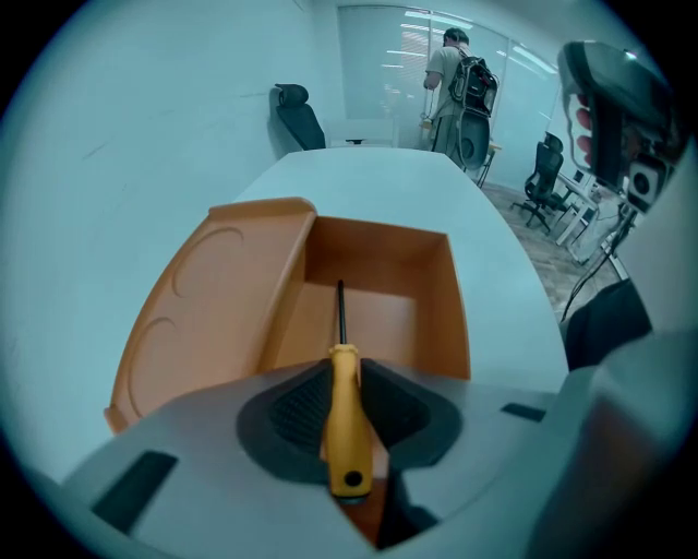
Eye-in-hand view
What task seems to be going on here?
A screwdriver is being put into or taken out of an orange box on a table.
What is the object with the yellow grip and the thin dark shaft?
It is a screwdriver.
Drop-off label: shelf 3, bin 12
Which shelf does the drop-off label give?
Shelf 3
Is the screwdriver at (346, 405) or is pixel (231, 273) the farther one from the camera?
Pixel (231, 273)
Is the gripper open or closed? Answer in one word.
Closed
Find the distance between the open orange box at (376, 246) and the camera.
About 165mm
